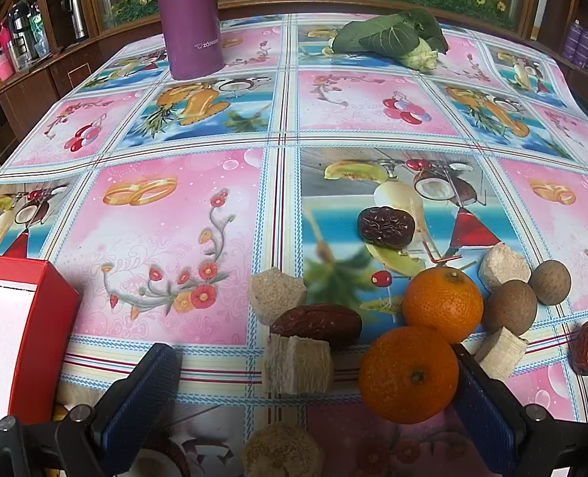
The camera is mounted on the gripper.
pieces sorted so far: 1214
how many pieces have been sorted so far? 1214 pieces have been sorted so far.
Quick one: depth of the round tan biscuit at 281,458? Report lengths in meters. ~0.076 m
Depth check: which is nearer the camera, the spot at 192,238 or the leafy vegetable at 393,40? the spot at 192,238
Who's closer to the camera, the purple flask at 189,2 or the pale cut chunk at 298,365? the pale cut chunk
Estimate the distance that separates the round tan biscuit at 281,458 and the purple flask at 189,2. Report lengths in meters. ~0.356 m
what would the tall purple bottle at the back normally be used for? holding drinks
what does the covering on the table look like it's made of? it looks like a printed plastic or vinyl sheet.
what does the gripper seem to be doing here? picking up a small orange fruit
